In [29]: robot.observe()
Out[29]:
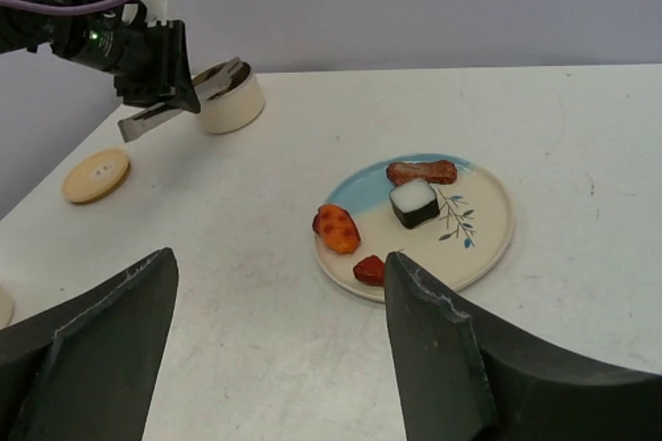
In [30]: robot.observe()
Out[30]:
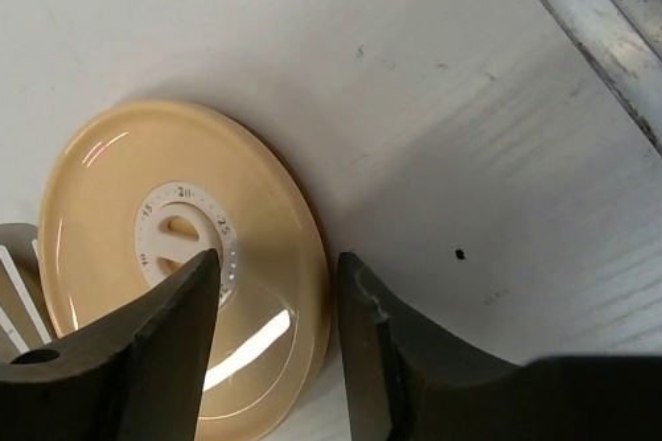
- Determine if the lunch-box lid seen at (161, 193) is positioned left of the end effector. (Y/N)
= Y
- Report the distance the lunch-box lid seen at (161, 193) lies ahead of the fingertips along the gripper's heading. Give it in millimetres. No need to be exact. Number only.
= 25
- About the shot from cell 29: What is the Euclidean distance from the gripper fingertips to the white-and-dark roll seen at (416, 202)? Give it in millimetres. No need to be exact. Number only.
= 398
